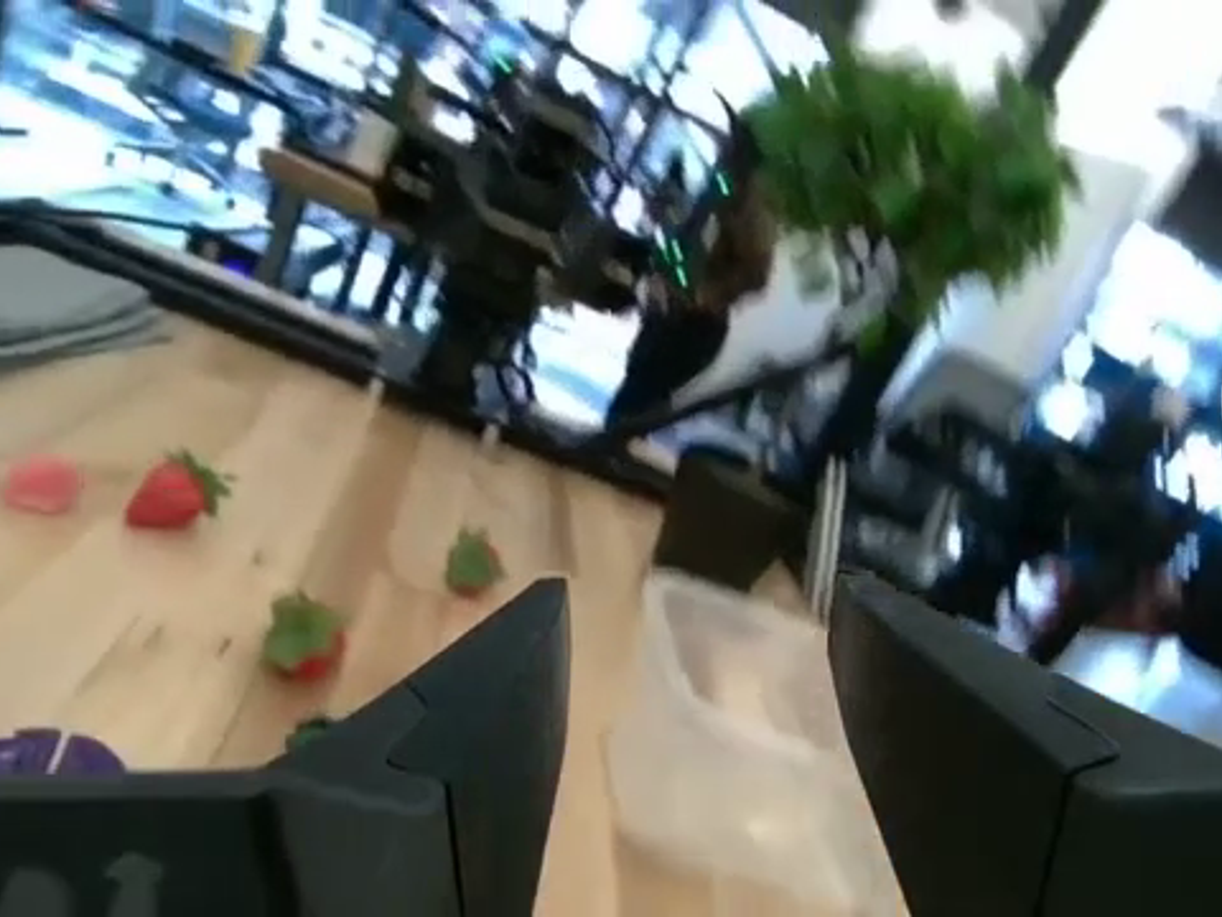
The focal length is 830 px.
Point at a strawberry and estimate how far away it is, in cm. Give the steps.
Location: (184, 487)
Edge pixels: (158, 528), (201, 463)
Apparent span = √((201 − 158)² + (528 − 463)²) = 78 px
Physical span ≈ 3.8 cm
Depth = focal length × physical span / apparent span = 830 × 3.8 / 78 = 40.4 cm
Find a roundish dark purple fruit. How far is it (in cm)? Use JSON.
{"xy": [36, 752], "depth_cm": 21.9}
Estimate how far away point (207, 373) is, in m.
0.600
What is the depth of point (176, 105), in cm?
400.0
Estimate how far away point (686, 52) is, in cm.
397.5
